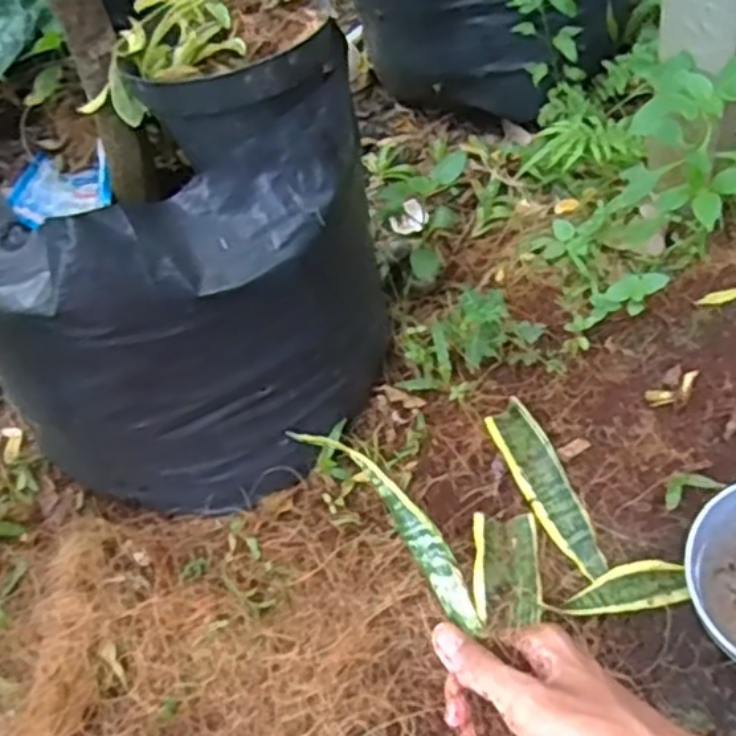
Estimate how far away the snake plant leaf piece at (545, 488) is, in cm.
68.6
